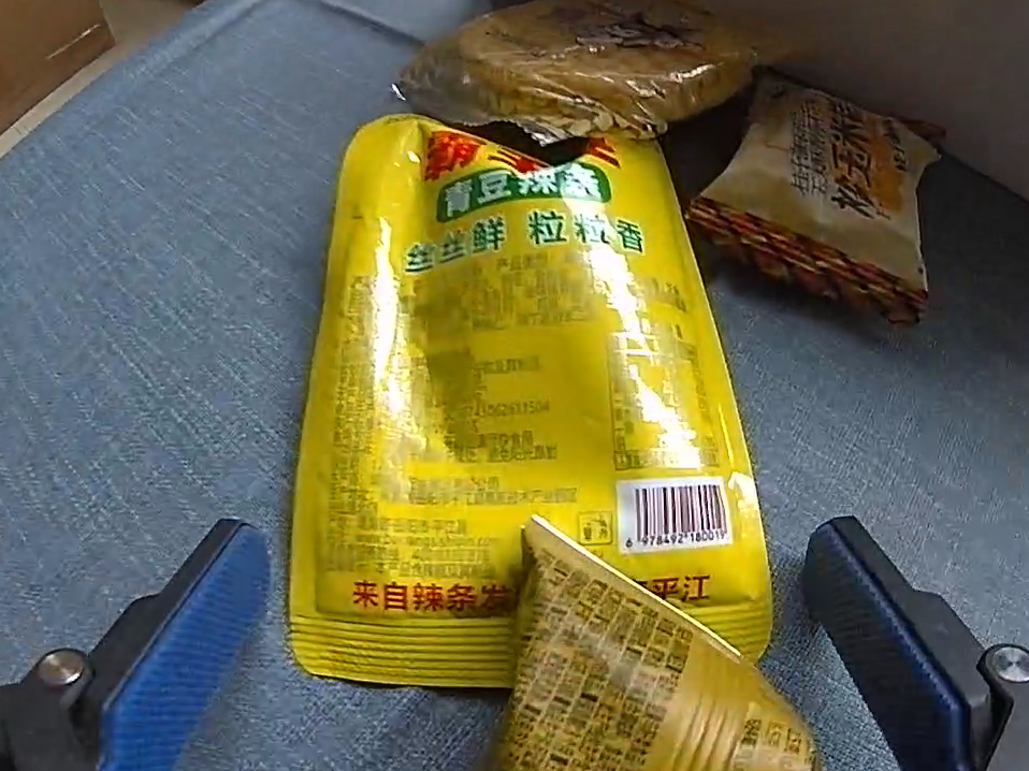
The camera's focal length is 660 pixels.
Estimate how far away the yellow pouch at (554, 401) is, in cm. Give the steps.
True size ≈ 8.2 cm
Edge pixels: (305, 401), (736, 401)
Size in pixels = 736 - 305 = 431 px
Depth = focal length * true size / size in pixels = 660 * 8.2 / 431 = 12.6 cm
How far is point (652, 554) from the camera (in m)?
0.105
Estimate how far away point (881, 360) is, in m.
0.136
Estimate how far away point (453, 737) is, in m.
0.098
